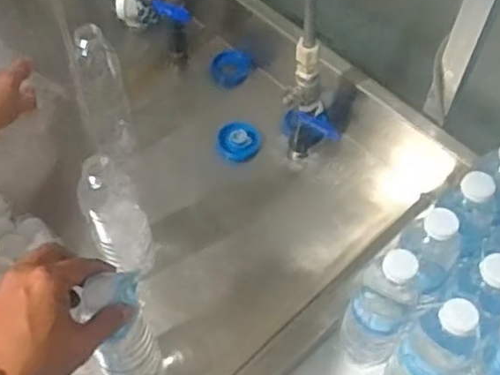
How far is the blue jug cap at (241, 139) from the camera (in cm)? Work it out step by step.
Edges: (216, 142), (261, 142)
Physical span ≈ 6.3 cm
Span in pixels = 261 − 216 = 45 px
Focal length ≈ 660 px
Depth = focal length × physical span / span in pixels = 660 × 6.3 / 45 = 92.4 cm
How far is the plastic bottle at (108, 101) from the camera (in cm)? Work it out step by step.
Edges: (87, 23), (116, 160)
Physical span ≈ 18.0 cm
Span in pixels = √((116 − 87)² + (160 − 23)²) = 140 px
Depth = focal length × physical span / span in pixels = 660 × 18.0 / 140 = 84.9 cm
